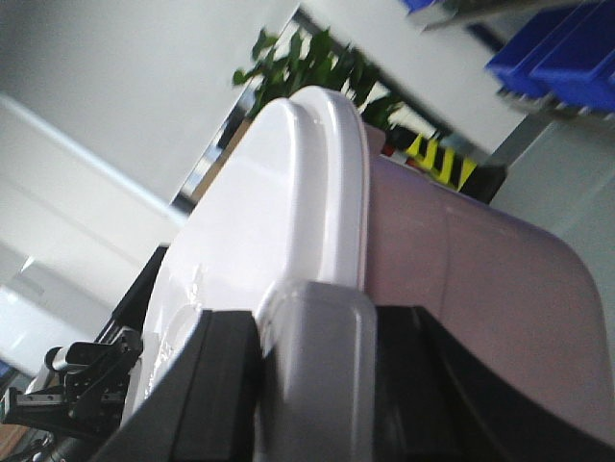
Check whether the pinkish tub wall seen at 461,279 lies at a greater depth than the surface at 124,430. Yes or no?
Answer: Yes.
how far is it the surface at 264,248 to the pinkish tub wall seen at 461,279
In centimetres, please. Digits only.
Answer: 6.8
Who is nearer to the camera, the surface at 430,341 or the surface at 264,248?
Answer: surface at 430,341
